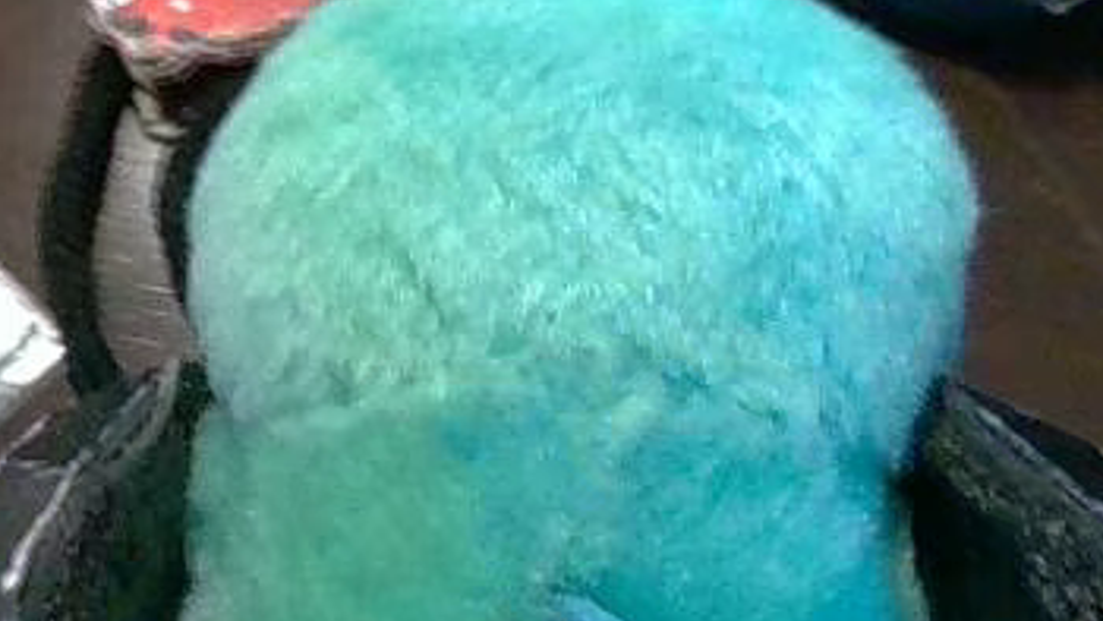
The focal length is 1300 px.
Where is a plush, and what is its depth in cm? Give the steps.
Position in the image: (581, 231)
Endpoints: (199, 444), (904, 456)
Span in pixels = √((904 − 199)² + (456 − 444)²) = 705 px
Real span ≈ 4.9 cm
Distance from the camera = focal length × real span ÷ span in pixels = 1300 × 4.9 ÷ 705 = 9.0 cm
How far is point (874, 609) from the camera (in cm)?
8.4
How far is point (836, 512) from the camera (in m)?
0.083
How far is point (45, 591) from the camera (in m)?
0.078
